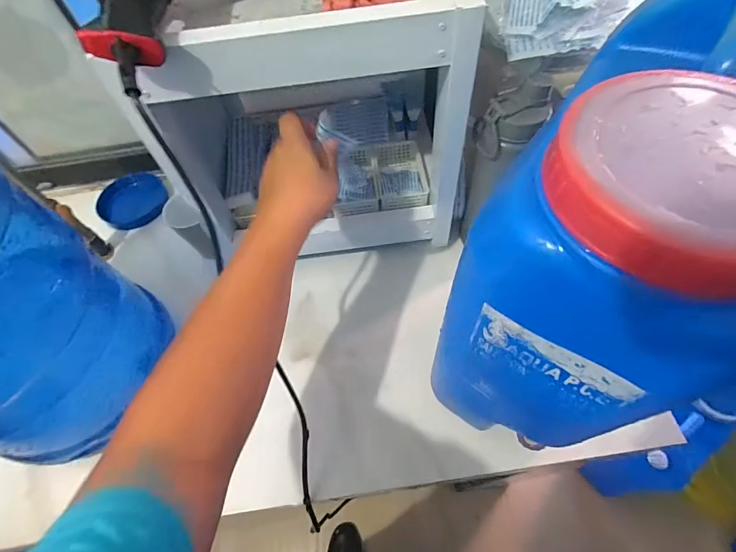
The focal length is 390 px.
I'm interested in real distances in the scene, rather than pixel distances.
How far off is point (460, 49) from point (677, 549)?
57.47 inches

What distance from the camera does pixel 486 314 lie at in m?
0.263

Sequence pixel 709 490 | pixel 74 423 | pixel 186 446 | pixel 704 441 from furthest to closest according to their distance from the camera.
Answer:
pixel 709 490 → pixel 704 441 → pixel 74 423 → pixel 186 446

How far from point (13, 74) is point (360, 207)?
60.0 centimetres

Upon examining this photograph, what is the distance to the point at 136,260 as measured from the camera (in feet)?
2.234

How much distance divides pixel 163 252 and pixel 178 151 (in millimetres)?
297

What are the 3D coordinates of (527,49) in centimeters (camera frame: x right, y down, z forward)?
(17.3, -24.6, 42.3)

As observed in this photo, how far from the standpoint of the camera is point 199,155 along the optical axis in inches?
20.76

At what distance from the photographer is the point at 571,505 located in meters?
1.221

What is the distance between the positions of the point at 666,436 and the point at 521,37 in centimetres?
50.9

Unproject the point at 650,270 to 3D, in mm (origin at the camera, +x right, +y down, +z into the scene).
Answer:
(116, -2, 159)

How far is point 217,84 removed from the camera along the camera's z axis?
0.377m

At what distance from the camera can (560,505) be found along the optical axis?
1.220m

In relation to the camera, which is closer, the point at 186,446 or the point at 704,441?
the point at 186,446

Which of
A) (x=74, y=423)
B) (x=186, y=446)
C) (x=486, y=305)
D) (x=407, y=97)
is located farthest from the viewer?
(x=407, y=97)

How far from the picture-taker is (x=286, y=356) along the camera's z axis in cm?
56.9

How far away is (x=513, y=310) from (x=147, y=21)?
1.219ft

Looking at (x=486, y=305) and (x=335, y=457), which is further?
(x=335, y=457)

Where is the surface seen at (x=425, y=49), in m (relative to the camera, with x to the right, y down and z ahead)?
(0.054, -0.215, 0.369)

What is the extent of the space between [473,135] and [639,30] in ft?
0.664

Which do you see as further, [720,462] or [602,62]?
[720,462]

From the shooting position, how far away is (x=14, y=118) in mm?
677

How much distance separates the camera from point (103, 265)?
1.531 ft
